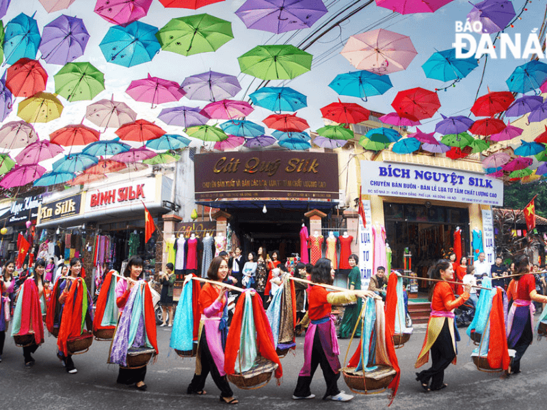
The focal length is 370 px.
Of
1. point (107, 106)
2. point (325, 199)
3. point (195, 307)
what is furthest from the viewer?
point (325, 199)

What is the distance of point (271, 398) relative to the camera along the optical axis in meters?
4.39

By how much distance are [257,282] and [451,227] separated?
8864mm

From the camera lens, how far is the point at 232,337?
13.0 feet

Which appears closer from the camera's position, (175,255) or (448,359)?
(448,359)

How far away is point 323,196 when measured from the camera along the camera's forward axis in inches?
465

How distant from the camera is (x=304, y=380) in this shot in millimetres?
4301

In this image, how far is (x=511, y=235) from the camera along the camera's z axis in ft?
51.0

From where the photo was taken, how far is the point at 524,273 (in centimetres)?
517

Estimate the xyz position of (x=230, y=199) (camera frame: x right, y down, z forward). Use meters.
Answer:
(-1.34, -0.18, 11.86)

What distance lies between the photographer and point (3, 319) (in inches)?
248

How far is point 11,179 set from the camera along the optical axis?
10121 millimetres

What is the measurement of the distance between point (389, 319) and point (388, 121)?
5053 mm

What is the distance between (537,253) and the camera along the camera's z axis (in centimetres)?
1630

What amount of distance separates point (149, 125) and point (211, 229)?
4691mm

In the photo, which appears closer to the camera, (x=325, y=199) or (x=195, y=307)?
(x=195, y=307)

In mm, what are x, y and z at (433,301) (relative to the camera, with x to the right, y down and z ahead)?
(2036, 1233, 4722)

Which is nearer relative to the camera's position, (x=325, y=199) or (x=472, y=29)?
(x=472, y=29)

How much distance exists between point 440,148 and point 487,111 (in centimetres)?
359

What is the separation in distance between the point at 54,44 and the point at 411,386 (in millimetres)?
7302

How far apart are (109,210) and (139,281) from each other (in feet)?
34.9

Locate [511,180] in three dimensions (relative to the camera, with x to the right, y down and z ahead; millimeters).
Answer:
(9533, -972, 14734)

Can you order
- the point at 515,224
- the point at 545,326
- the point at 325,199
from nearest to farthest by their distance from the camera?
the point at 545,326 → the point at 325,199 → the point at 515,224
